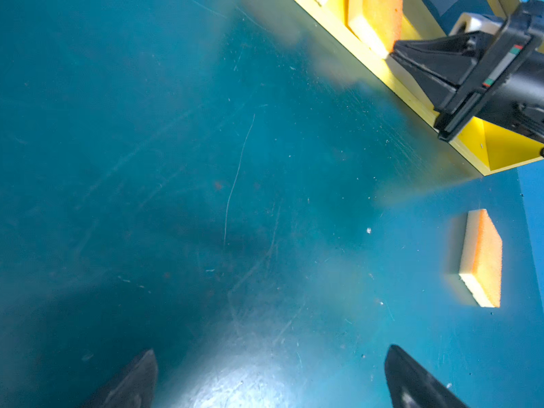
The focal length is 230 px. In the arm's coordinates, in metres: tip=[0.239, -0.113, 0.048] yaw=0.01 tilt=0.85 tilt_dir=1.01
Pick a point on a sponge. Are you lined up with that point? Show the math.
Sponge: at (480, 272)
Going straight down, the gripper lands at: (229, 333)
Gap right in the picture ≈ 0.330 m
Gap up in the picture ≈ 0.032 m
Picture right, in the arm's axes = (cos(yaw), sin(yaw)) = (cos(0.01), sin(0.01)) = (1.000, 0.010)
Picture up, in the arm's axes = (-sin(yaw), cos(yaw)) = (-0.010, 1.000)
Move = gap right × picture right + gap up × picture up = 0.330 × (1.000, 0.010) + 0.032 × (-0.010, 1.000) = (0.330, 0.035) m
New position = tip + move = (0.239, -0.113) + (0.330, 0.035) = (0.569, -0.078) m
Distance to move = √(0.330² + 0.035²) = 0.332 m
Lined up (within 0.02 m)? 0.332 ≥ 0.02, so no
